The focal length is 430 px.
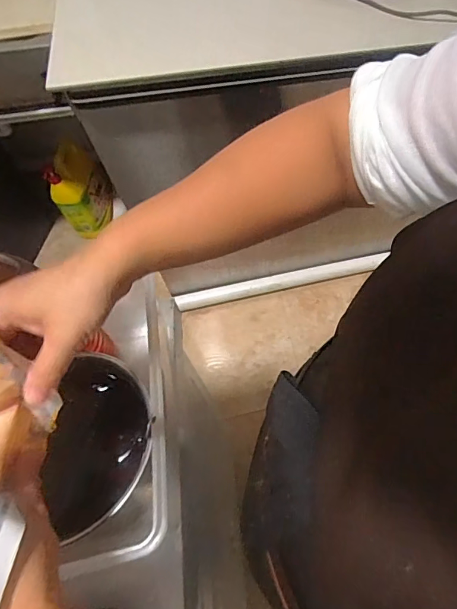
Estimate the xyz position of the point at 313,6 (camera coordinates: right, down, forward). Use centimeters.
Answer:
(18.8, -64.7, 86.5)

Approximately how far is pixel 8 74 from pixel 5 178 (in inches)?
18.40

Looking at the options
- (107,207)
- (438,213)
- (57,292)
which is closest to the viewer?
(438,213)

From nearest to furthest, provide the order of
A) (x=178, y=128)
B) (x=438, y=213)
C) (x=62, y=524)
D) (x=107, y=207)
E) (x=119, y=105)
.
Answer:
(x=438, y=213), (x=62, y=524), (x=119, y=105), (x=178, y=128), (x=107, y=207)

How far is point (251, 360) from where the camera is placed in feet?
4.261

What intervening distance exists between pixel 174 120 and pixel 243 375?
72.8 cm

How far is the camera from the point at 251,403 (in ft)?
4.079

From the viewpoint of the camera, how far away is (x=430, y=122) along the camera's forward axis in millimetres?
212

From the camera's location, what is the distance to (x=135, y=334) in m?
0.521

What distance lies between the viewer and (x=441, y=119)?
0.206 metres

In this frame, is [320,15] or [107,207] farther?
[107,207]

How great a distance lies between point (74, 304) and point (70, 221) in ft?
4.340

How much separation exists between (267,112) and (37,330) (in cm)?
71.5

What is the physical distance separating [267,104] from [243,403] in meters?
0.798

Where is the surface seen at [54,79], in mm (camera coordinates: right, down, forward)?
(-278, -381, 760)

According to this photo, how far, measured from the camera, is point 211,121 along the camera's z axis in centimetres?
87.4

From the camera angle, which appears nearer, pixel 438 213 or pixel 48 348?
pixel 438 213

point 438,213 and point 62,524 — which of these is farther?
point 62,524

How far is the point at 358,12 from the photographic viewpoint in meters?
0.811

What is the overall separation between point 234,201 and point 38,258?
54.74 inches

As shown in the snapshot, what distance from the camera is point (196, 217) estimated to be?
0.963ft

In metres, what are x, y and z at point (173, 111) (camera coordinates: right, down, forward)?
(-0.095, -0.376, 0.836)

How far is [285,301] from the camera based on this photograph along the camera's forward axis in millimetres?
1382
